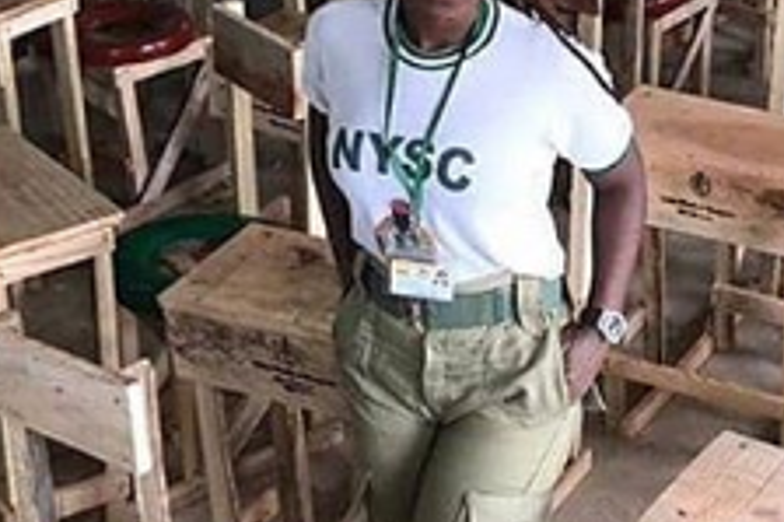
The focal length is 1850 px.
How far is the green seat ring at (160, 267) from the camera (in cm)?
363.1
